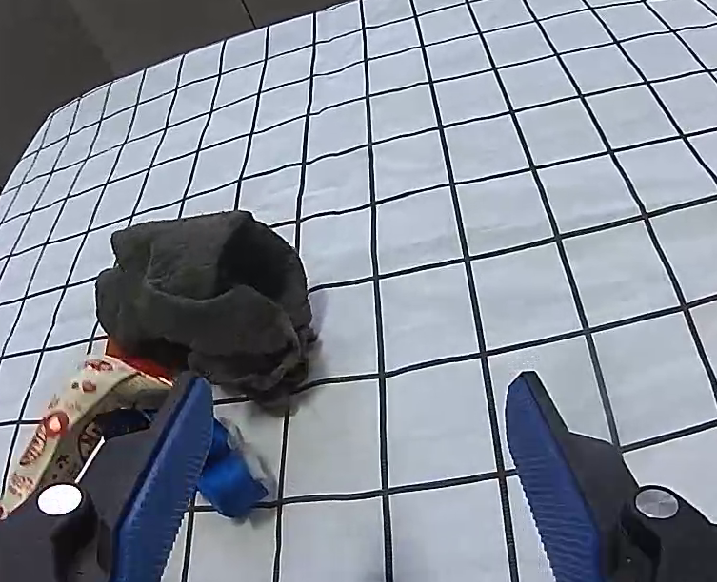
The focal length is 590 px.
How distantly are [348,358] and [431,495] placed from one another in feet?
0.221

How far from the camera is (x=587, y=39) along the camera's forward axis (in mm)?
314

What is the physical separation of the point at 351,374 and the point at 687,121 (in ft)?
0.663

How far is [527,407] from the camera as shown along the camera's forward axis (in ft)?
0.353

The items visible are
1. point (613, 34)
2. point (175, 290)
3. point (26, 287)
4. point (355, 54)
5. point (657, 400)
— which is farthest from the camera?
point (355, 54)

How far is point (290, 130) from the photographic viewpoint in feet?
1.131

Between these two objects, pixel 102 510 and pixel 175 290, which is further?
pixel 175 290

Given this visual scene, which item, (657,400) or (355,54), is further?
(355,54)

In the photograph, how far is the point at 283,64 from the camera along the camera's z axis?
40.3 centimetres

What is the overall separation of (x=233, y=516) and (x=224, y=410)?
0.052 meters

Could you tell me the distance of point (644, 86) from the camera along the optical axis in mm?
273

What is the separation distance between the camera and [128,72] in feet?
3.927

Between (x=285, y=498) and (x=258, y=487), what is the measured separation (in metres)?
0.015

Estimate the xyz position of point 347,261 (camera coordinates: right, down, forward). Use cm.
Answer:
(-0.5, -1.3, 26.2)

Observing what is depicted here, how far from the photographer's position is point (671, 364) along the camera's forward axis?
183 mm

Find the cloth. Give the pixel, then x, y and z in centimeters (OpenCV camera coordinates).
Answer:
(212, 297), at (-5.1, 0.3, 20.3)

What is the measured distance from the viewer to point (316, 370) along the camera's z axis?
231 mm

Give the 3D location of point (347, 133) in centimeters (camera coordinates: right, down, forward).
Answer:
(-0.6, -8.9, 32.3)
